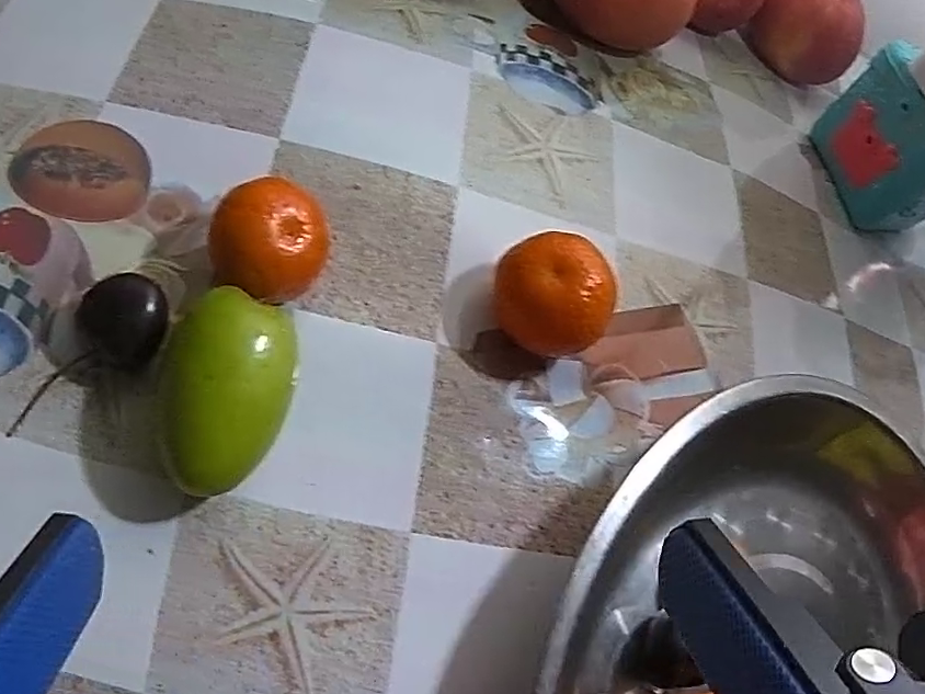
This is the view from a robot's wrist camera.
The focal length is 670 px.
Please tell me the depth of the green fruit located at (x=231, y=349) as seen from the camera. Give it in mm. About 167 millimetres
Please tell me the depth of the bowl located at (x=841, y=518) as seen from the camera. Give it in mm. About 224 millimetres
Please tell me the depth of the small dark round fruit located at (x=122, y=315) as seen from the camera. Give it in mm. About 179 millimetres
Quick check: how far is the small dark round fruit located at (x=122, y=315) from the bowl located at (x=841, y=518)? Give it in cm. About 28 centimetres
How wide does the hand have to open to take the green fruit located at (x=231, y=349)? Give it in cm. About 3 centimetres
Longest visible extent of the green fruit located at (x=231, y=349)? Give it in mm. About 54 millimetres
